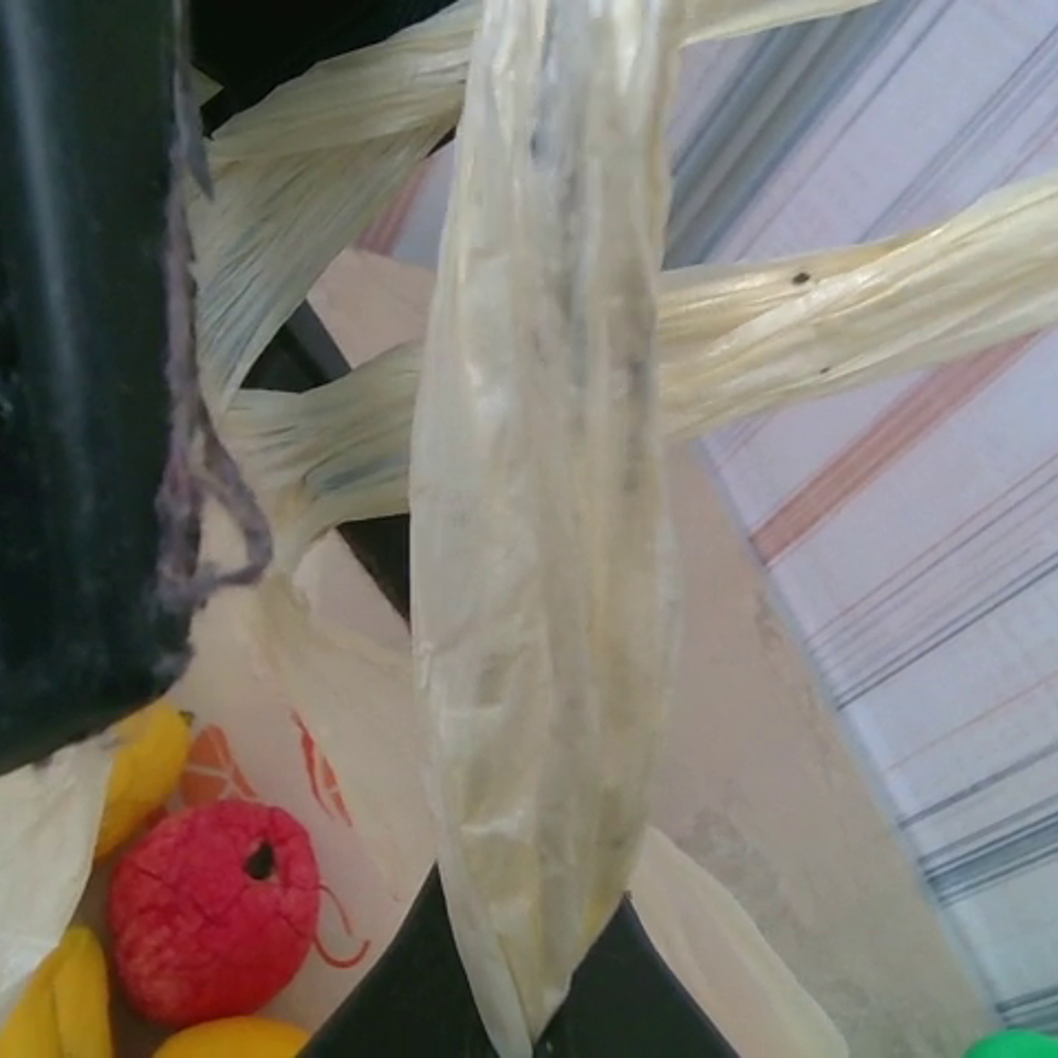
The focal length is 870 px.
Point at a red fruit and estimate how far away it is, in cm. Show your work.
Location: (217, 893)
Endpoints: (111, 931), (319, 891)
Size in pixels = sqrt((319 - 111)^2 + (931 - 891)^2) = 212 px
True size: about 6.3 cm
Depth = focal length * true size / size in pixels = 870 * 6.3 / 212 = 25.9 cm
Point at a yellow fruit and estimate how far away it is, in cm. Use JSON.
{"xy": [60, 1019], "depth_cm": 22.8}
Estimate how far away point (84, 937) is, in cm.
25.8
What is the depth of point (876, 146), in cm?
65.4
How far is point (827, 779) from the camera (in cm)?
54.1
